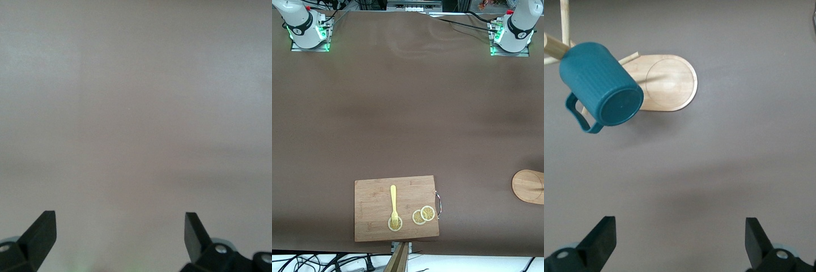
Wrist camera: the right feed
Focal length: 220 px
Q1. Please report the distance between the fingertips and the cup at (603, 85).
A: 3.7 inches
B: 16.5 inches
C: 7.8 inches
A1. C

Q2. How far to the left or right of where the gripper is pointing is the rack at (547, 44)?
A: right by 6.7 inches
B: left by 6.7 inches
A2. B

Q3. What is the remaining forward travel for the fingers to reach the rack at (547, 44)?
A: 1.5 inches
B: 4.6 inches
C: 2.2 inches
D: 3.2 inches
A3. B

